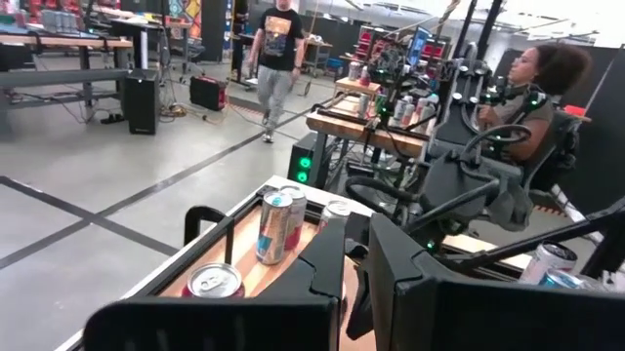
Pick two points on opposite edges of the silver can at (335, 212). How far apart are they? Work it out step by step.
Physical size ≈ 6.0 cm
Edges: (320, 219), (348, 207)
Size in the image = √((348 − 320)² + (219 − 207)²) = 30 px
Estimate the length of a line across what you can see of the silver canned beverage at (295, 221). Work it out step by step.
Physical size ≈ 12.7 cm
Edges: (292, 185), (297, 243)
Size in the image = √((297 − 292)² + (243 − 185)²) = 58 px
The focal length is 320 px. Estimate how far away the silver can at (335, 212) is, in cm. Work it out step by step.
Depth = focal length × physical size / size in the image = 320 × 6.0 / 30 = 64.0 cm
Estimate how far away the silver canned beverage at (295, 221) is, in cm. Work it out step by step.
Depth = focal length × physical size / size in the image = 320 × 12.7 / 58 = 70.1 cm
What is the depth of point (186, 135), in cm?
362.3
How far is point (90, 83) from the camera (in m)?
3.40
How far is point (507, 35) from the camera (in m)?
4.51
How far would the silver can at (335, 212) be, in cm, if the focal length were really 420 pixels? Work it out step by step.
Depth = focal length × physical size / size in the image = 420 × 6.0 / 30 = 84.0 cm
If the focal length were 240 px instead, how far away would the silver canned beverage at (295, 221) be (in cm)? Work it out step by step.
Depth = focal length × physical size / size in the image = 240 × 12.7 / 58 = 52.6 cm
